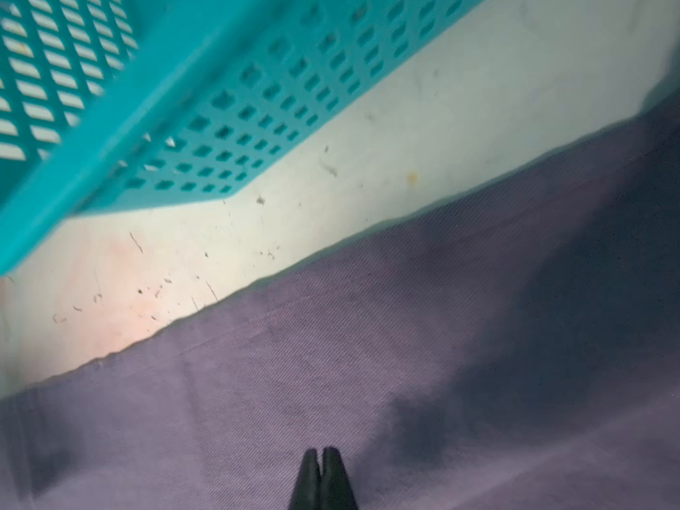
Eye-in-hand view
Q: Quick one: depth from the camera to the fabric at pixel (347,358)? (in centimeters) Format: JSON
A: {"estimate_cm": 15.6}
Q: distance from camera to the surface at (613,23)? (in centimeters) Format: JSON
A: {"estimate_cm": 13.0}
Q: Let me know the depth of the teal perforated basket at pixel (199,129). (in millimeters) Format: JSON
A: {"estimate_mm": 103}
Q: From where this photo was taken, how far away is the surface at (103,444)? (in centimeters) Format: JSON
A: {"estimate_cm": 21.2}
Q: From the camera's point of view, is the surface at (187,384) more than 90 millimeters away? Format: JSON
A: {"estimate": true}
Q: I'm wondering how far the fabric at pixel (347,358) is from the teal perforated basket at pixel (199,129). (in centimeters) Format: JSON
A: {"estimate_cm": 11.2}
